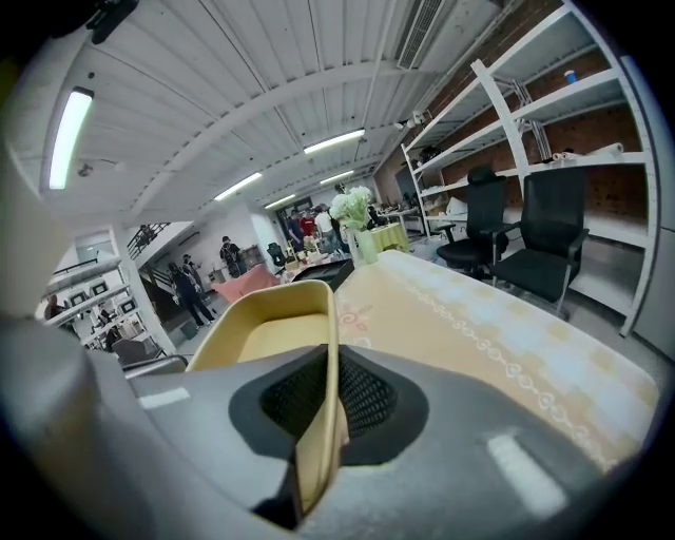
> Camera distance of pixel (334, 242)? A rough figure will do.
~13 ft
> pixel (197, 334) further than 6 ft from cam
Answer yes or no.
Yes
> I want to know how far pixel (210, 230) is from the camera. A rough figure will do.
~15 ft
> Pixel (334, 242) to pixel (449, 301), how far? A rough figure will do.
~12 ft
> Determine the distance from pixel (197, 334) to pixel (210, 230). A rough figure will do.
~12 ft
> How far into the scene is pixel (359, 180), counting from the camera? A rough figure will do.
~17 ft
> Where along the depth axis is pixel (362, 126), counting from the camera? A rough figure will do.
~9 ft
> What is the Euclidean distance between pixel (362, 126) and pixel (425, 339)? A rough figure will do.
~13 ft
